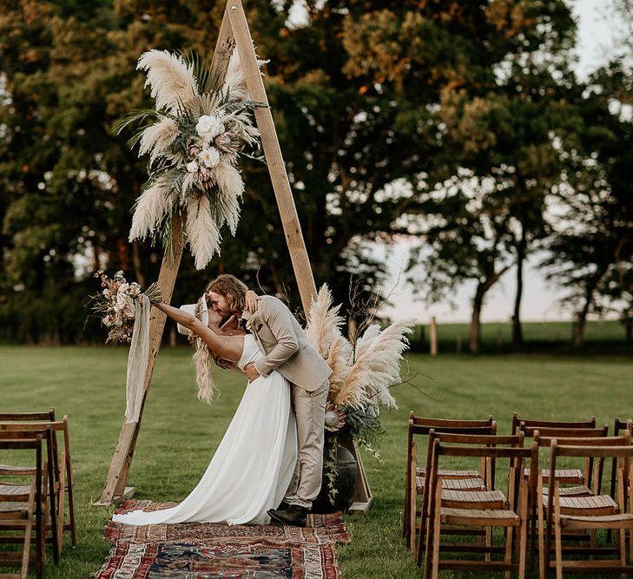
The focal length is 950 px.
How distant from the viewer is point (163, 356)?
29.1 meters

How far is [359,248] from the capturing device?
3406 centimetres

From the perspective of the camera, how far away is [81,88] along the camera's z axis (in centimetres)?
2881

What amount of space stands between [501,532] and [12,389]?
14306 millimetres

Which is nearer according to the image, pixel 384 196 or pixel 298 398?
pixel 298 398

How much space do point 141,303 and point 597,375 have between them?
1913 cm

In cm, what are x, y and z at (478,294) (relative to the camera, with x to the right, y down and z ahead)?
(584, 19, 3406)

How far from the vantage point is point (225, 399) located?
1802cm

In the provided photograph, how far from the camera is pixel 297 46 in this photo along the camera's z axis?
27969 mm

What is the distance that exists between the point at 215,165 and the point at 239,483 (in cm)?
269

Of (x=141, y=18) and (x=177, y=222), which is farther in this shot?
(x=141, y=18)

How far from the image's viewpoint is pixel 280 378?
7578mm

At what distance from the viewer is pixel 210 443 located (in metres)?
12.7

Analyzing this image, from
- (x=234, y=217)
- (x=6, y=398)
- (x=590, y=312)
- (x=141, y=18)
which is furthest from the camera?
(x=590, y=312)

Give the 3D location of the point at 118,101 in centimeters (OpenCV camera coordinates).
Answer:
(-570, -543, 2727)

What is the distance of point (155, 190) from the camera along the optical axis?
816 cm

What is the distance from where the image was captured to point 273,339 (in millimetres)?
7637

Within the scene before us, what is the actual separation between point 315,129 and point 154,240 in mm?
22038

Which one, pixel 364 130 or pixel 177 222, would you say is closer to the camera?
pixel 177 222

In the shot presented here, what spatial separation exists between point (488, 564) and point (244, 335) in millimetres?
2854

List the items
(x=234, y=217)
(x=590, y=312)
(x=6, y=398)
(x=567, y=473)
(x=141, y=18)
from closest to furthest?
(x=567, y=473) → (x=234, y=217) → (x=6, y=398) → (x=141, y=18) → (x=590, y=312)

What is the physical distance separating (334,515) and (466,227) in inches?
969

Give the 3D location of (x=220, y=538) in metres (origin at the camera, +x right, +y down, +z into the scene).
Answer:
(-0.69, 1.80, 6.84)
